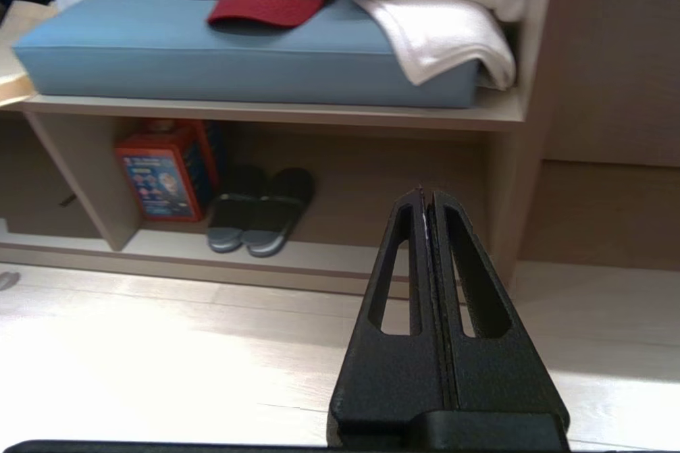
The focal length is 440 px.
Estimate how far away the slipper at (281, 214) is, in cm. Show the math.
Real size: about 10.0 cm
Edges: (260, 202), (297, 223)
Size in pixels = sqrt((297 - 260)^2 + (223 - 202)^2) = 43 px
Depth = focal length * real size / size in pixels = 440 * 10.0 / 43 = 102.3 cm
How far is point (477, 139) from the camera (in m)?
1.165
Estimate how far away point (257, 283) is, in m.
0.945
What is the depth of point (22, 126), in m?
1.294
